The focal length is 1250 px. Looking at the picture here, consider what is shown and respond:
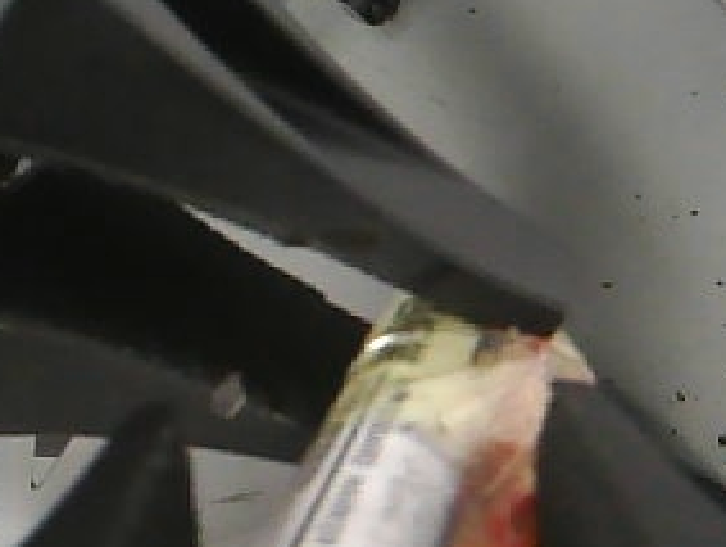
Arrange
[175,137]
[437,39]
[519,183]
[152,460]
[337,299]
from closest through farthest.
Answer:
[152,460], [175,137], [337,299], [519,183], [437,39]

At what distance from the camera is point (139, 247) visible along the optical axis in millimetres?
171

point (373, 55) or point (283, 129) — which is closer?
point (283, 129)

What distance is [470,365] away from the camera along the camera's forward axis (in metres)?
0.14

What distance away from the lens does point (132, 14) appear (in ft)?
0.43

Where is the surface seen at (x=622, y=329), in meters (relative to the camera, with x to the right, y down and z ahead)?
(0.249, 0.053, 1.220)

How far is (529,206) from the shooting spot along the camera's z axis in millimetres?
1291

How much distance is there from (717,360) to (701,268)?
3.58 inches

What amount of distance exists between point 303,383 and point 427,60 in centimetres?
126.2

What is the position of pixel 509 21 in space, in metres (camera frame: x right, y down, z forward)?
(0.160, -0.275, 1.354)

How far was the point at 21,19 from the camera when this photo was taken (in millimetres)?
129

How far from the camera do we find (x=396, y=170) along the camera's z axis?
0.15 metres

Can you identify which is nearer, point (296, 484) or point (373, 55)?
point (296, 484)

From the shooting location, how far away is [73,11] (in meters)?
0.13

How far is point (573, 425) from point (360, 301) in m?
0.07

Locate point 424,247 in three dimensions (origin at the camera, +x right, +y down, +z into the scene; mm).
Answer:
(7, -3, 138)

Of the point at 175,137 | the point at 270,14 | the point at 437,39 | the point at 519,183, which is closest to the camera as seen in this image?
the point at 175,137

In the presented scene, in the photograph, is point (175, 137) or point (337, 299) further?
point (337, 299)

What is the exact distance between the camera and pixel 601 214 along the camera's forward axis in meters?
1.25

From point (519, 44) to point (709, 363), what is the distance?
401 mm

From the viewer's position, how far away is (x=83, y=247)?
0.17 metres
